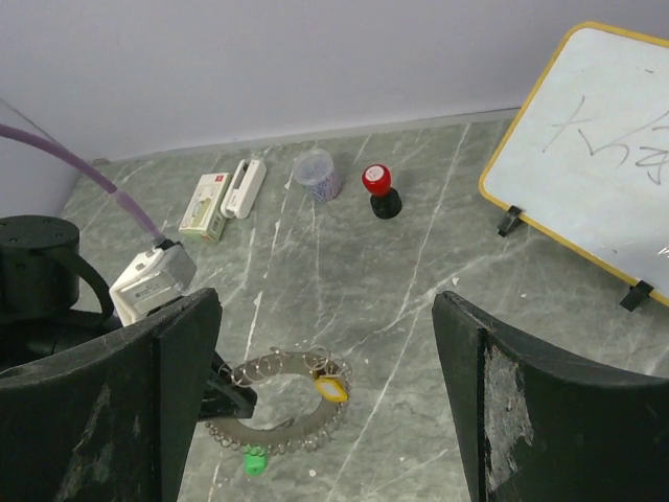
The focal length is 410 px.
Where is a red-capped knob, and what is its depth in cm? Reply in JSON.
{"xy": [377, 175], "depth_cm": 51.0}
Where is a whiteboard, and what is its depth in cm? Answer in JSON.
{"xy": [579, 161], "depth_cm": 43.8}
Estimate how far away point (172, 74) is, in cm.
64.9
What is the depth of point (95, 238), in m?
0.741
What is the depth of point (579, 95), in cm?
43.8
